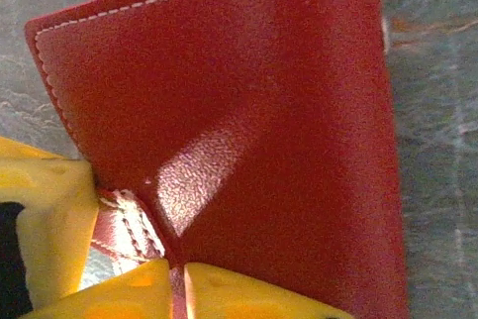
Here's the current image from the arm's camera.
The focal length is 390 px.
claw alignment to the plain red cover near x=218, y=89: 0.2 inches to the right and 1.9 inches up
measured depth of the plain red cover: 2.8 inches
